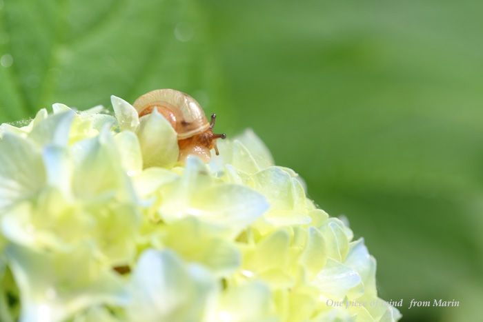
Operator: At what distance from the camera does the pale green petal seen at (210, 200) appear? Roughly is fine.
Robot: Around 0.15 m.
